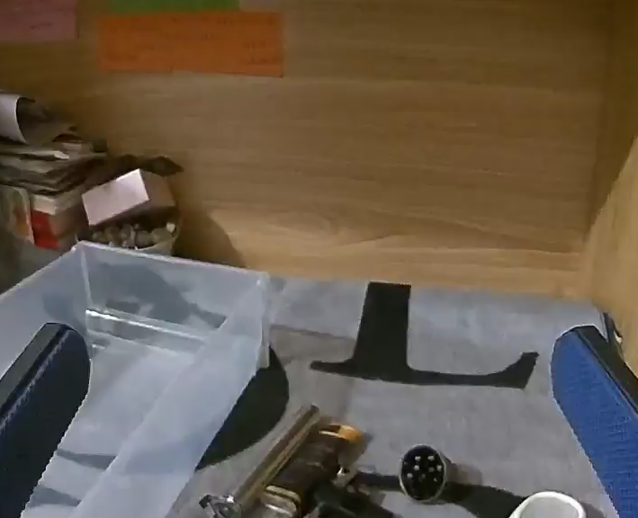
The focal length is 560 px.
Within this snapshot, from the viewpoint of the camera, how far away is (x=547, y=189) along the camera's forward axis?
519 mm

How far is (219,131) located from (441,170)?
0.229 m

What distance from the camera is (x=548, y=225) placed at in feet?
1.743

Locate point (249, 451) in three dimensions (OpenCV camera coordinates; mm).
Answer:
(-43, 122, 333)

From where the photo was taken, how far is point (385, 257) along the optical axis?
0.575 meters

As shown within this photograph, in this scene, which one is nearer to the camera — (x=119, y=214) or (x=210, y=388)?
(x=210, y=388)

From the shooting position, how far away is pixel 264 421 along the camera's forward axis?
36.3 cm

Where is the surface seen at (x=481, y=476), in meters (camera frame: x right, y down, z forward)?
(0.098, 0.135, 0.312)

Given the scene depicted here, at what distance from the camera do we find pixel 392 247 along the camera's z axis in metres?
0.570

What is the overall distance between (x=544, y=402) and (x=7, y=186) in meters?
0.518

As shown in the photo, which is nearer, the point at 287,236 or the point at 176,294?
the point at 176,294

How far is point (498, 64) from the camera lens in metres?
0.483

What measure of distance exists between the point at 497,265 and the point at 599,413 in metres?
0.487

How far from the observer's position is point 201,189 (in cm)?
58.3

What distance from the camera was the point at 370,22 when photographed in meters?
0.490

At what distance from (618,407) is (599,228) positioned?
0.452 metres

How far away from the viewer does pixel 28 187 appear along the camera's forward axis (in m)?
0.491

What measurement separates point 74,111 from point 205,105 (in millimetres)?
165

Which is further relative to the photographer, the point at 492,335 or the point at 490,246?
the point at 490,246

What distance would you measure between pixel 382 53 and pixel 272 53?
0.357 ft

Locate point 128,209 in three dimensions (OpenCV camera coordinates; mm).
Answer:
(-186, -45, 519)

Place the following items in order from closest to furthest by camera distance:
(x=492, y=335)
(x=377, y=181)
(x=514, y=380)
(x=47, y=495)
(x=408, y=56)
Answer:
(x=47, y=495) < (x=514, y=380) < (x=492, y=335) < (x=408, y=56) < (x=377, y=181)

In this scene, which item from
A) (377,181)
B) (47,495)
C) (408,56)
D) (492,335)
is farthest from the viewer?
(377,181)
